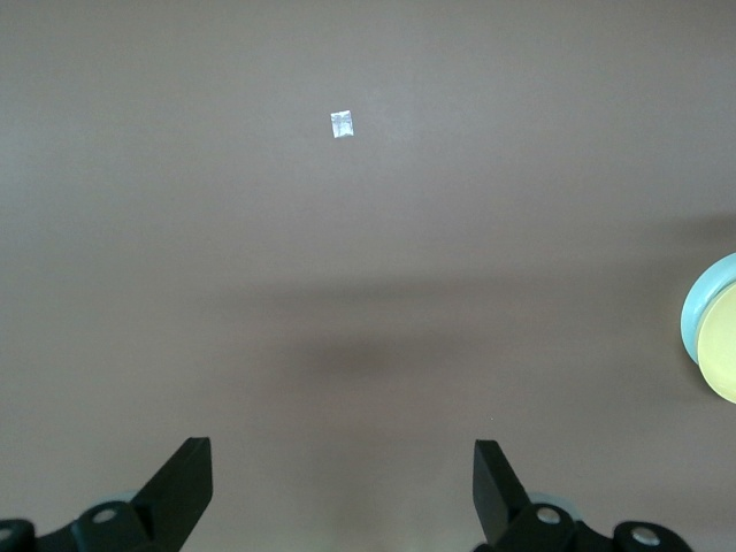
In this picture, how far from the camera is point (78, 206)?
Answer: 571 millimeters.
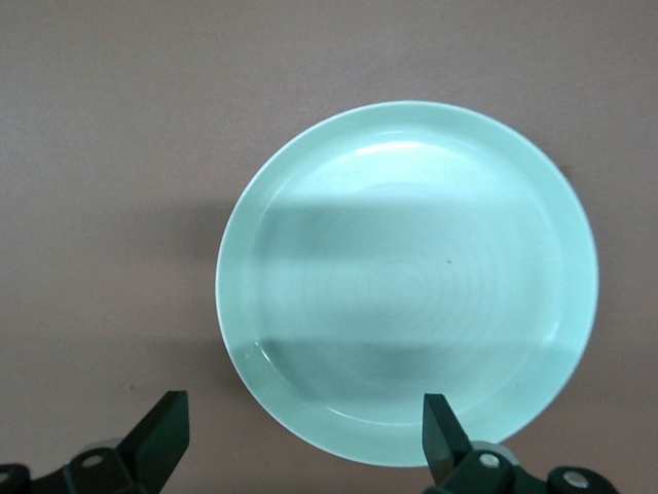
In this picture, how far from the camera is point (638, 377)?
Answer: 214 millimeters.
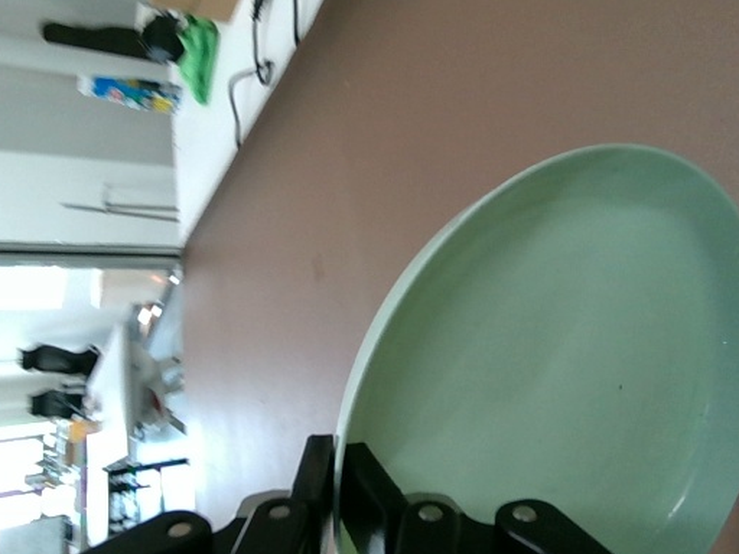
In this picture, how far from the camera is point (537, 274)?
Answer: 162 millimeters.
